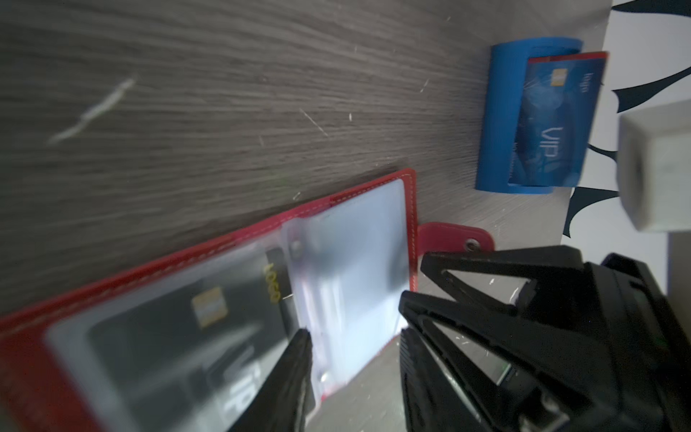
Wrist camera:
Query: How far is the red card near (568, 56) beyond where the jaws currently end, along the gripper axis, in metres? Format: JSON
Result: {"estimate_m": 0.132}
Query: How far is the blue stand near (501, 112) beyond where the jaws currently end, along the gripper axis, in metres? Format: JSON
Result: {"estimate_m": 0.132}
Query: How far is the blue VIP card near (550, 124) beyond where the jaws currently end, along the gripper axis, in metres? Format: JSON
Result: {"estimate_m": 0.123}
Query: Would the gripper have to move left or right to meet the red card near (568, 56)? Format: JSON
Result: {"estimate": "right"}
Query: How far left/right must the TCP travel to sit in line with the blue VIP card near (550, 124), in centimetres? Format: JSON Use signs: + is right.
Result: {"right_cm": 14.9}
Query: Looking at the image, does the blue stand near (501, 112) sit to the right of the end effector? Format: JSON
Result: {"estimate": true}
